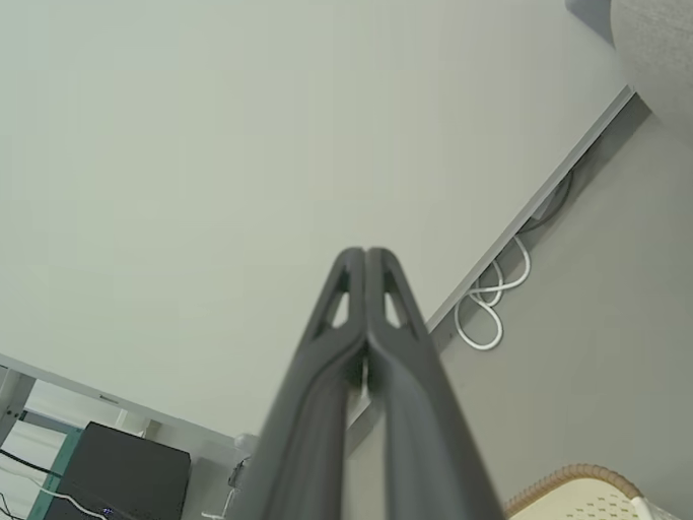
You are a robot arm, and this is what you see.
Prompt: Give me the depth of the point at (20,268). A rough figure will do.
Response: Roughly 78 centimeters.

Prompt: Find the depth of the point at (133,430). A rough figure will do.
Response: Around 224 centimeters.

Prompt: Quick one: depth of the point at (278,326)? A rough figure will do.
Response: The point at (278,326) sits about 87 centimeters away.

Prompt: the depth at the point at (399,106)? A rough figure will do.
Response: Looks like 68 centimeters.

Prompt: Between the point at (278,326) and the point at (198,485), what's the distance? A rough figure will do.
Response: ~154 centimeters

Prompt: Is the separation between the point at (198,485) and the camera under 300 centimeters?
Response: Yes.

